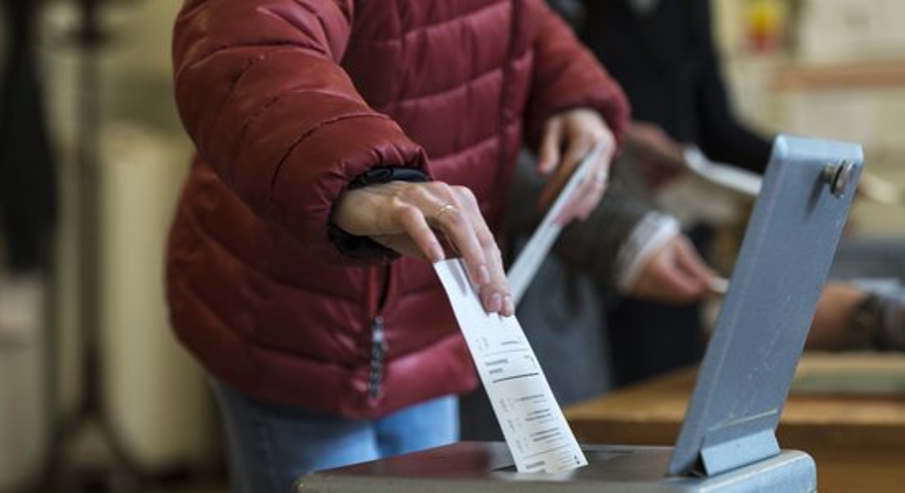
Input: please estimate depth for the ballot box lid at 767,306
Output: About 1.968 m
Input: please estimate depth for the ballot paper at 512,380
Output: About 1.966 m
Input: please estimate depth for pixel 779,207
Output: About 1.916 m
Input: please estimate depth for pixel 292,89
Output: About 2.095 m
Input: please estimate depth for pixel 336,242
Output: About 2.047 m
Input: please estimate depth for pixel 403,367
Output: About 2.545 m
